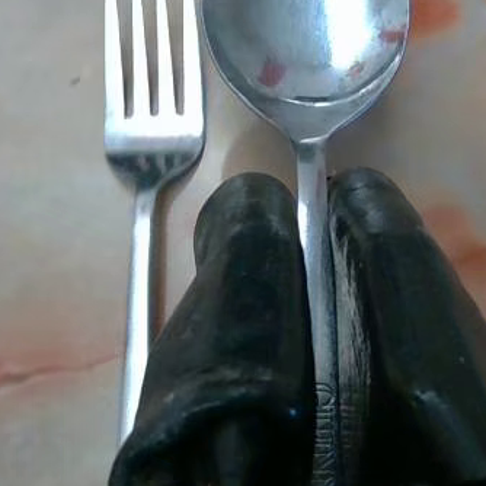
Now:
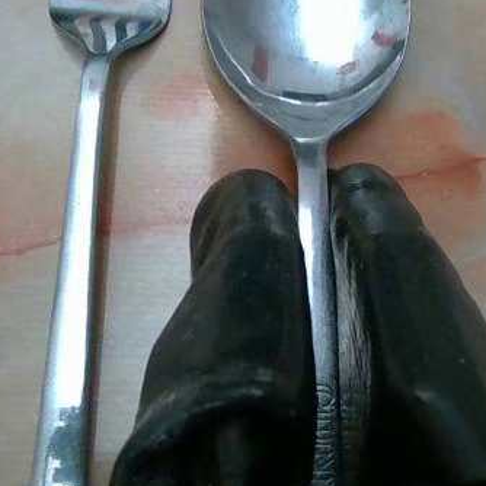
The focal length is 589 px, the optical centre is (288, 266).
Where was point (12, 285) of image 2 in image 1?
[85, 396]
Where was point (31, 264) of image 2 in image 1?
[100, 377]
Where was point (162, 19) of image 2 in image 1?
[197, 149]
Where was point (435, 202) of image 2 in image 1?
hidden
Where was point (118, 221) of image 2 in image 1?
hidden
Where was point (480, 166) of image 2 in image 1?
out of view
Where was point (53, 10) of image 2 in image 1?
[107, 153]
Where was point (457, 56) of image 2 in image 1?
[464, 151]
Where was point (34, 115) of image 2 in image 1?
[96, 244]
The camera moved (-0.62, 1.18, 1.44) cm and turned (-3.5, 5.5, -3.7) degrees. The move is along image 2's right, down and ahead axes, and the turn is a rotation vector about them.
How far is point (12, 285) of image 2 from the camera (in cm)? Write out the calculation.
Match in image 1: (85, 396)
Lens distortion: small
With the camera's turn undone = (85, 396) rotated by (3.5, -5.5, 3.7) degrees = (15, 348)
Disparity in y = 348 - 285 = 63 px
Pixels from centre = 348 - 266 = 82 px
Depth = (focal length * move down - pixels from centre * move ahead) / disparity = (589 * 1.18 - 82 * 1.44) / 63 = (695.02 - 118.08) / 63 = 576.94 / 63 = 9.2 cm
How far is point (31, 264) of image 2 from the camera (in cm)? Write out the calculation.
Match in image 1: (100, 377)
Lens distortion: small
With the camera's turn undone = (100, 377) rotated by (3.5, -5.5, 3.7) degrees = (32, 329)
Disparity in y = 329 - 264 = 65 px
Pixels from centre = 329 - 266 = 63 px
Depth = (focal length * move down - pixels from centre * move ahead) / disparity = (589 * 1.18 - 63 * 1.44) / 65 = (695.02 - 90.72) / 65 = 604.3 / 65 = 9.3 cm
